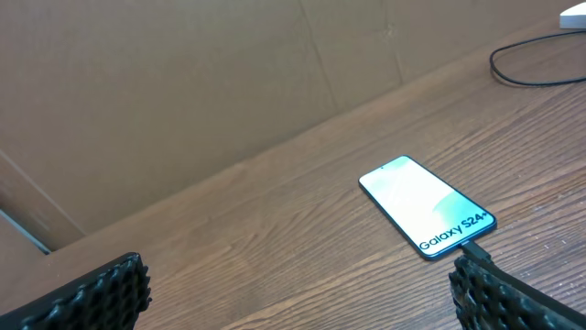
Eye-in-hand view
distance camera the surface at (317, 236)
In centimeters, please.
approximately 35.8 cm
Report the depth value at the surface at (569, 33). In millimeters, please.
approximately 506 mm
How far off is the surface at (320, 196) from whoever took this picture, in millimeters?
approximately 420 mm
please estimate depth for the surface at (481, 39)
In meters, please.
approximately 0.613 m
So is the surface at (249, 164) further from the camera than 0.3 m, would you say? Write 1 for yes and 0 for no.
1
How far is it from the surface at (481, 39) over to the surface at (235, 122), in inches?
approximately 21.2 in
